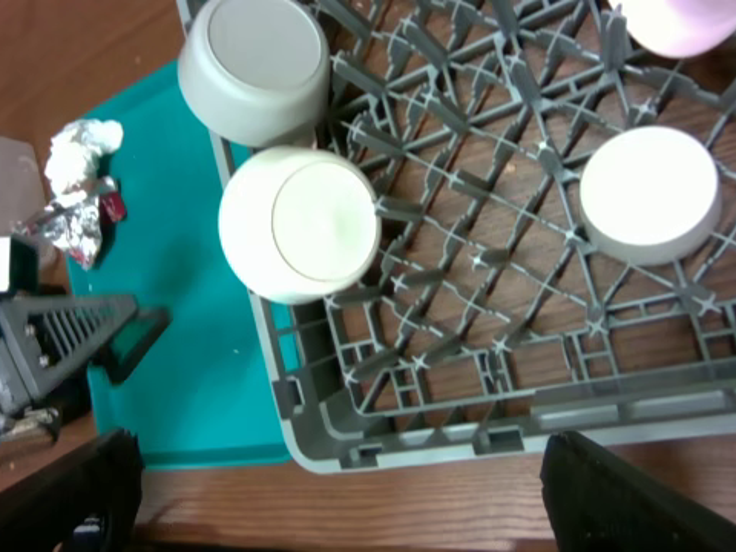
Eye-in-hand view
Teleop here, how wide is the small white cup located at (299, 221) so I can set the jaws (centimeters)? Tell me briefly.
Maybe 11 cm.

I want to know how far the small white cup located at (299, 221) is from the camera. (in centimeters) Tell me briefly.
33 cm from the camera.

